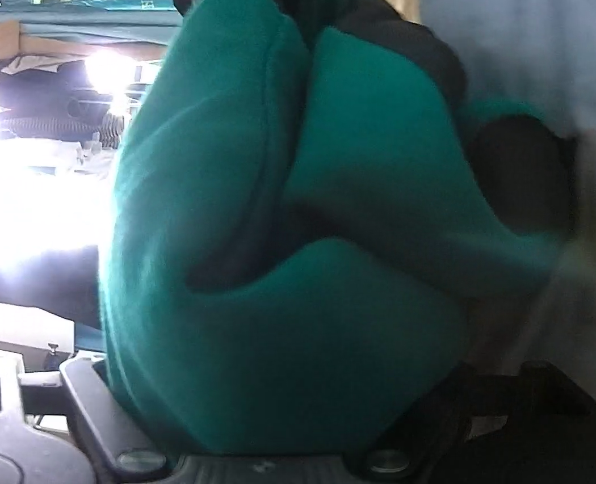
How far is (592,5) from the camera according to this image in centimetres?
8.5

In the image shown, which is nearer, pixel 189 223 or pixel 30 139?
pixel 189 223

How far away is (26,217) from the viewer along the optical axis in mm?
1372

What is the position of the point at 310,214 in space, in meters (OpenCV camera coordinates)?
(0.002, -0.004, 0.064)

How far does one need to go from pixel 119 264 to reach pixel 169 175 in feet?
0.055

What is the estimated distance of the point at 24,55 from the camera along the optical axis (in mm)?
1035

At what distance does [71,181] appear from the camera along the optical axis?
4.761ft

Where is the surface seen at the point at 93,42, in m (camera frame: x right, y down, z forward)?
(-0.623, -0.623, 1.085)

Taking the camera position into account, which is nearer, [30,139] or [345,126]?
[345,126]

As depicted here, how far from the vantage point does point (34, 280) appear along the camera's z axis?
4.071 ft

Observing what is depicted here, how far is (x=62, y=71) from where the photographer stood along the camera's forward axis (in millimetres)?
1083

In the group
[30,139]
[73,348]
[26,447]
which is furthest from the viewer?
[73,348]

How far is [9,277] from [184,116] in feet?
5.034

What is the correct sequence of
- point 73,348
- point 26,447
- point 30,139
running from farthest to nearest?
point 73,348, point 30,139, point 26,447

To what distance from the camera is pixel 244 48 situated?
69mm

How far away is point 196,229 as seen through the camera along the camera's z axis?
59 mm

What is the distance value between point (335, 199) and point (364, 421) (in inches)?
1.43

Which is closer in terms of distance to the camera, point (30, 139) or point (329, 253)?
point (329, 253)

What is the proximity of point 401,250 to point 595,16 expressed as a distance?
0.099 meters

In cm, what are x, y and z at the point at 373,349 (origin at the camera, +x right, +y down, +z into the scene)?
(1.2, 1.7, 6.3)

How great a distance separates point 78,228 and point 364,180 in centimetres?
154.0

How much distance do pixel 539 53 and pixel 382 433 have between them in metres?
0.118

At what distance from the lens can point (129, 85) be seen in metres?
1.287
